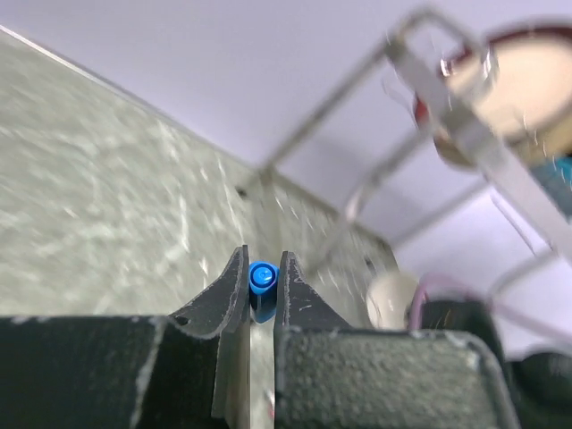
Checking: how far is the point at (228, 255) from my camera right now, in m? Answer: 0.536 m
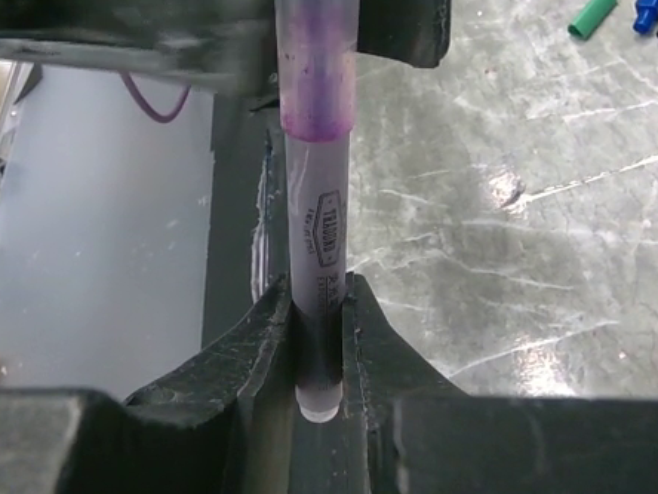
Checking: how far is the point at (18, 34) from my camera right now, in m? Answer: 0.112 m
